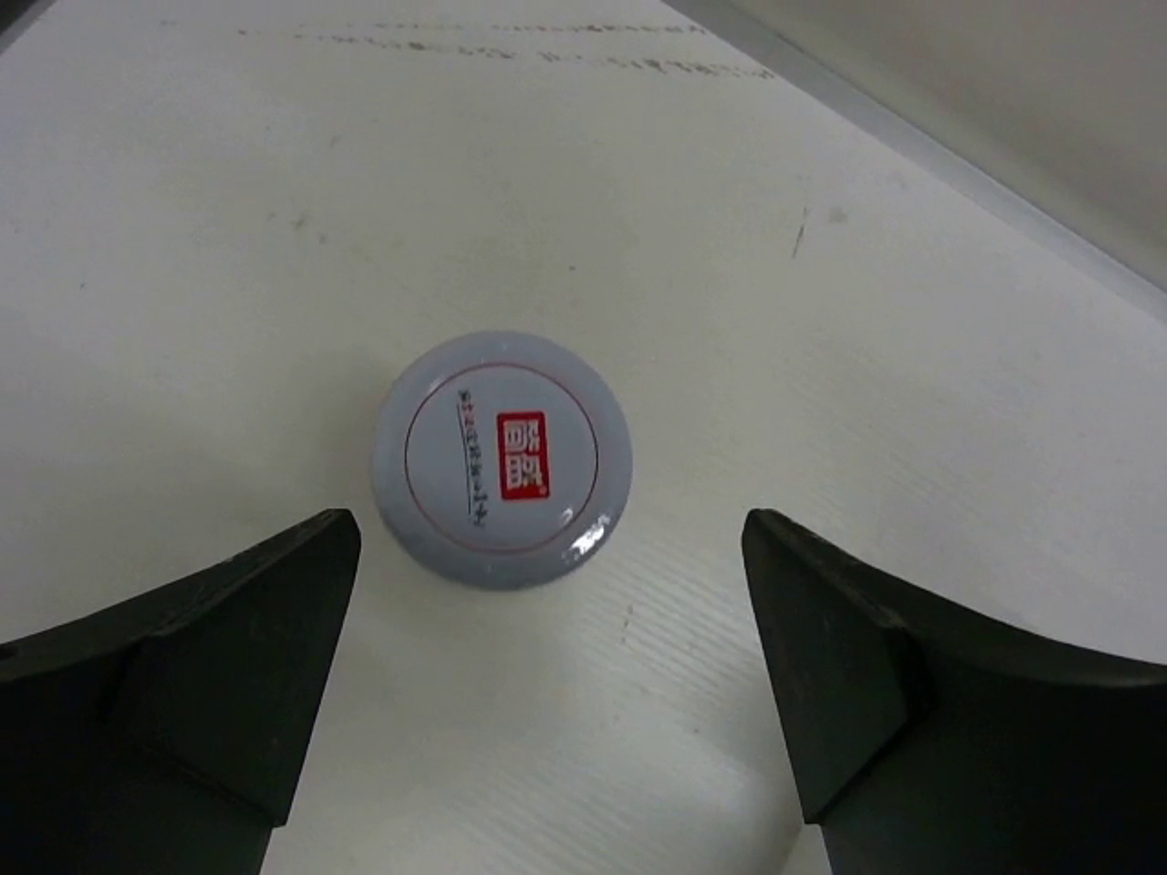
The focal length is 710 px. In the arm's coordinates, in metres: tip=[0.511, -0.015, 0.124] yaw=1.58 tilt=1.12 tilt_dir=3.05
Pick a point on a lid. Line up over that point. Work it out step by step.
Lid: at (504, 445)
Where the gripper would land: (538, 533)
Offset right in the picture ≈ -0.008 m
Offset up in the picture ≈ 0.020 m
Picture right, in the arm's axes = (cos(yaw), sin(yaw)) = (cos(1.58), sin(1.58)) = (-0.009, 1.000)
Picture up, in the arm's axes = (-sin(yaw), cos(yaw)) = (-1.000, -0.009)
Move = offset right × picture right + offset up × picture up = -0.008 × (-0.009, 1.000) + 0.020 × (-1.000, -0.009) = (-0.020, -0.008) m
Goal = tip + move = (0.511, -0.015) + (-0.020, -0.008) = (0.491, -0.023) m
Distance to move = √((-0.020)² + (-0.008)²) = 0.022 m
Lined up before moving (within 0.02 m)? 0.022 ≥ 0.02, so no
